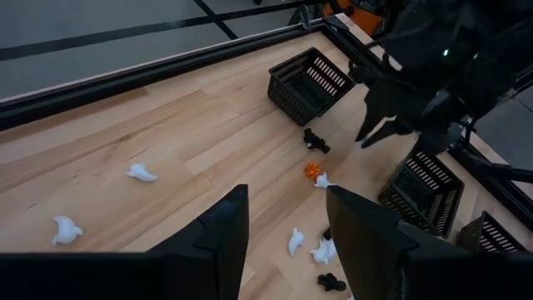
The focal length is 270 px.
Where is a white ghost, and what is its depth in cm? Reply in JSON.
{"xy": [69, 230], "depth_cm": 25.8}
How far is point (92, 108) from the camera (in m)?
0.34
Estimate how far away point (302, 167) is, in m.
0.43
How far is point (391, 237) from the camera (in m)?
0.07
